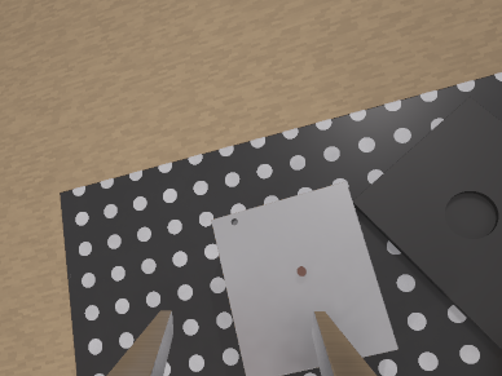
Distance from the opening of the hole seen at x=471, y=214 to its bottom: 0.3 in
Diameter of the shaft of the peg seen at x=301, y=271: 0.3 in
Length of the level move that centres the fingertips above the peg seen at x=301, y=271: 1.7 in
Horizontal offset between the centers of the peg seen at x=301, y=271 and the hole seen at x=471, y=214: 7.2 in
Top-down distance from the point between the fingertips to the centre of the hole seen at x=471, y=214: 8.3 in
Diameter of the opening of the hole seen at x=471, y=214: 2.0 in
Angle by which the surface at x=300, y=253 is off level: 0 degrees
